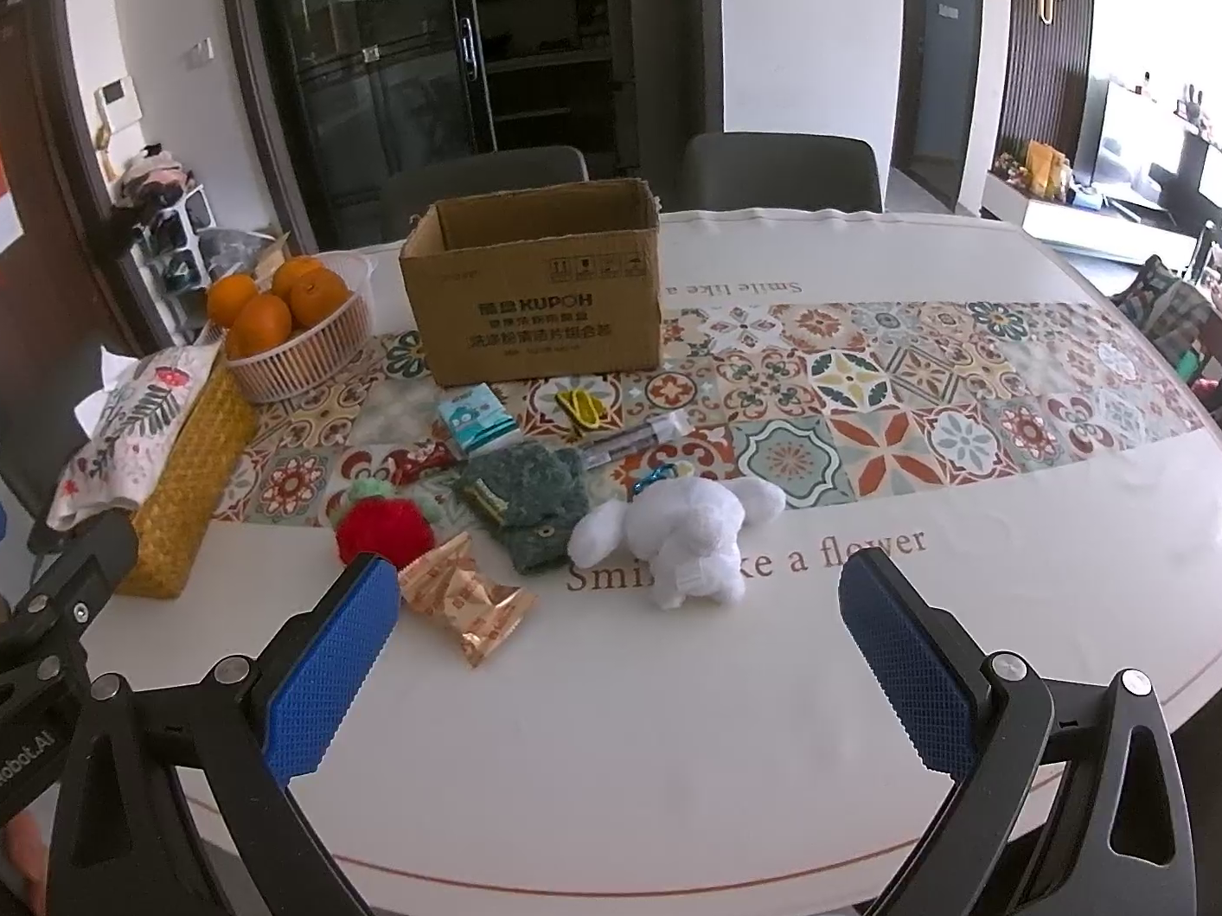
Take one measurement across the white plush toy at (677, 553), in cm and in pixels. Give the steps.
Actual span ≈ 8.7 cm
Edges: (677, 477), (677, 606)
Apparent span = 606 - 477 = 129 px
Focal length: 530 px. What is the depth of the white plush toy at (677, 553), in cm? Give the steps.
Distance from the camera = focal length * actual span / apparent span = 530 * 8.7 / 129 = 35.7 cm
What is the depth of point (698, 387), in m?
0.51
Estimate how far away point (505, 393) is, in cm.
52.3
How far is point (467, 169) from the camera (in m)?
0.82
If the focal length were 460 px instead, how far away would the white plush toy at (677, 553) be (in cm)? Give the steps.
Distance from the camera = focal length * actual span / apparent span = 460 * 8.7 / 129 = 31.0 cm
